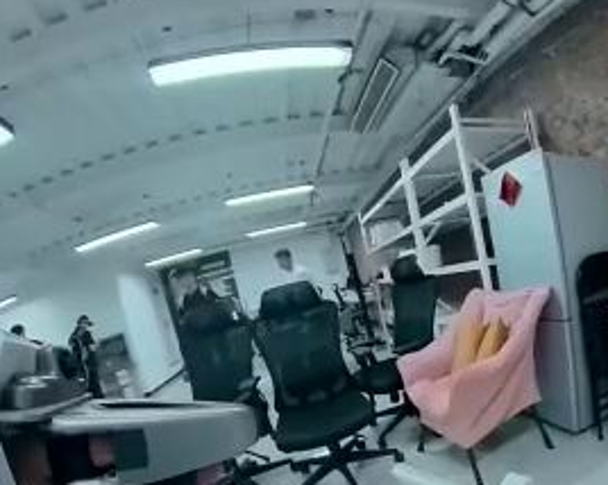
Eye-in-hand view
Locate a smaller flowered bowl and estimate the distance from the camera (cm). smaller flowered bowl not visible
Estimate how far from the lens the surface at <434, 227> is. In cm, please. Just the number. 292
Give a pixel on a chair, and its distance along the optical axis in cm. <479, 379>, 121 centimetres
